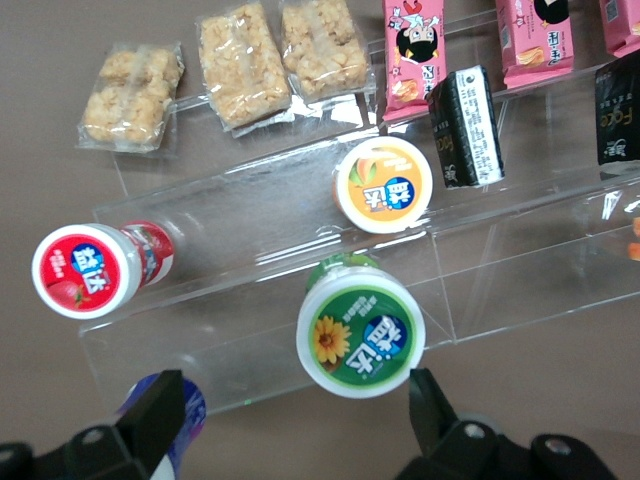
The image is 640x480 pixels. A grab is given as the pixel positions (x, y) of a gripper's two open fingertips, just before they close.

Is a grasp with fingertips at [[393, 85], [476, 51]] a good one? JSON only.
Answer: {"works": false, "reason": "slips"}

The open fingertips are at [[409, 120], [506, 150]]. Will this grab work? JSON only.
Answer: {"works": true}

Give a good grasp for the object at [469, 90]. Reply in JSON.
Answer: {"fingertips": [[428, 81], [492, 186]]}

